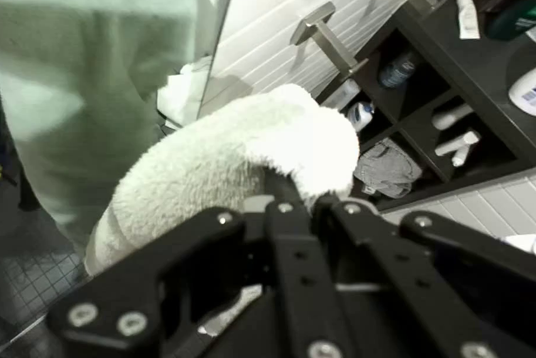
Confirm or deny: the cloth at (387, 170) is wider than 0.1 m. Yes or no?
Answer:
yes
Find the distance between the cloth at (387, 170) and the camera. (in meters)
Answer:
1.3
